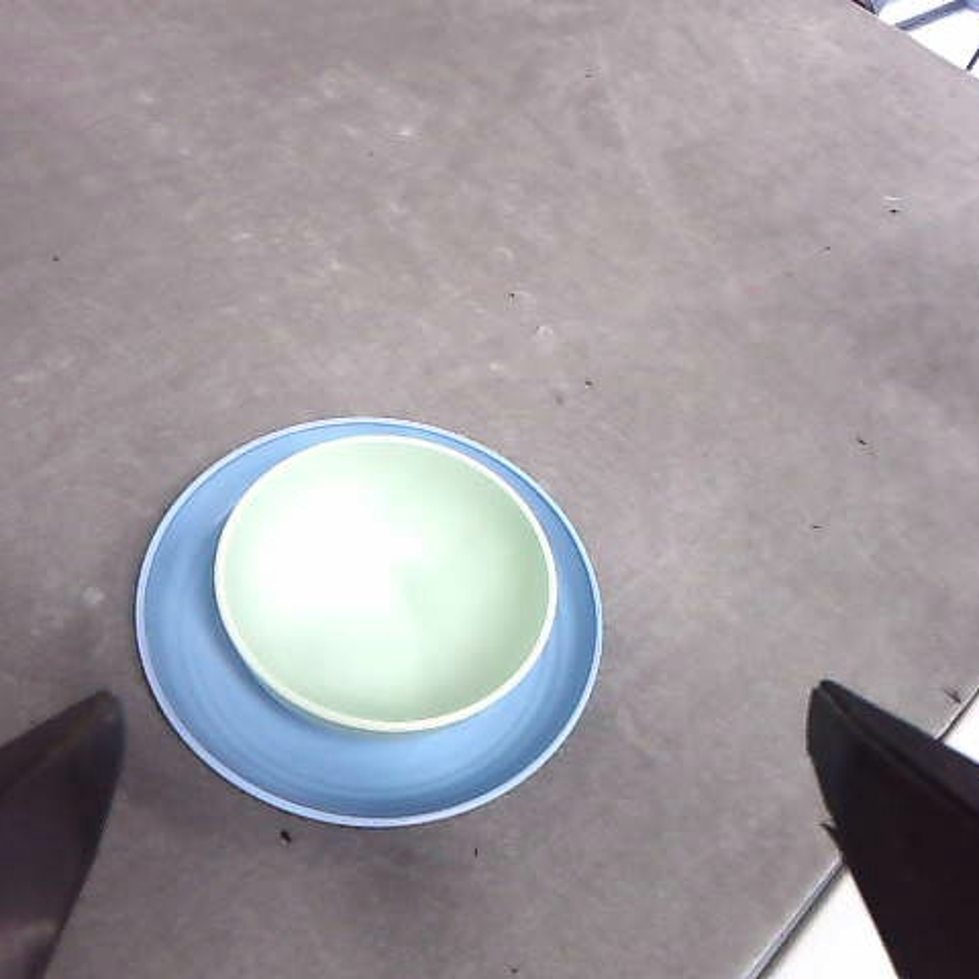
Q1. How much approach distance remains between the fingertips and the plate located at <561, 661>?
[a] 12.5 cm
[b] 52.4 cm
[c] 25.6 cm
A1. c

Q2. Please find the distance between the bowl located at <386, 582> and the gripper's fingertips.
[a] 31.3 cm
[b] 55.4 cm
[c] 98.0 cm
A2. a

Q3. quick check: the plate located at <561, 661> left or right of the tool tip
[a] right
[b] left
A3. a

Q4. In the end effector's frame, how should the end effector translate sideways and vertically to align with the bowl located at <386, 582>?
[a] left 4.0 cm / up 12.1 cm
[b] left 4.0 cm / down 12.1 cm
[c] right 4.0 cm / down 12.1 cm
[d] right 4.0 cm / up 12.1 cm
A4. b

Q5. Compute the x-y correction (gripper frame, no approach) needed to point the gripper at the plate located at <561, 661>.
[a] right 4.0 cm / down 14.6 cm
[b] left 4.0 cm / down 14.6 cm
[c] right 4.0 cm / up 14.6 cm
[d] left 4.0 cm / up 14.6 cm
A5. a

